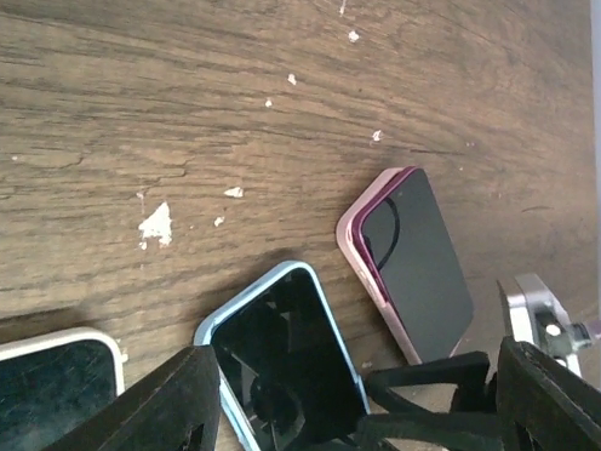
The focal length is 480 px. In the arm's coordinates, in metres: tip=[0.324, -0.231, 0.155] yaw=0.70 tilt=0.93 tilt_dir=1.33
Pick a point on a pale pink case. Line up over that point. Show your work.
Pale pink case: at (347, 222)
Where the gripper would land: (99, 298)
Offset right in the picture: about 0.136 m
Offset up in the picture: about 0.031 m
Picture right, in the arm's axes = (cos(yaw), sin(yaw)) = (cos(0.70), sin(0.70)) = (0.765, 0.644)
Picture up, in the arm's axes = (-sin(yaw), cos(yaw)) = (-0.644, 0.765)
Move = offset right * picture right + offset up * picture up = 0.136 * (0.765, 0.644) + 0.031 * (-0.644, 0.765) = (0.084, 0.111) m
New position = tip + move = (0.324, -0.231) + (0.084, 0.111) = (0.408, -0.120) m
Length of the move = sqrt(0.084^2 + 0.111^2) = 0.139 m
Lined up already (within 0.02 m)? 0.139 >= 0.02, so no
